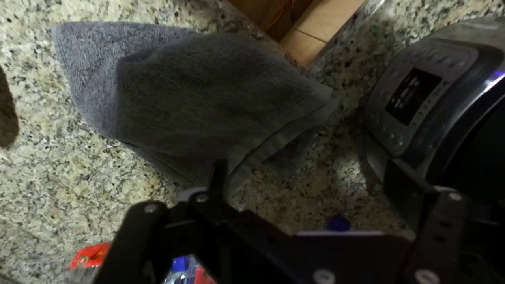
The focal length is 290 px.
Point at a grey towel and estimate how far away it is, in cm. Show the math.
Location: (205, 95)
Edge pixels: (73, 97), (327, 118)
Apparent span = √((327 − 73)² + (118 − 97)²) = 255 px
True span ≈ 29.9 cm
Depth = focal length × true span ÷ apparent span = 290 × 29.9 ÷ 255 = 34.0 cm
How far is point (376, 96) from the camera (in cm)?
31.1
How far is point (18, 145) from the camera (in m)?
0.414
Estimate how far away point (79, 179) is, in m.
0.435
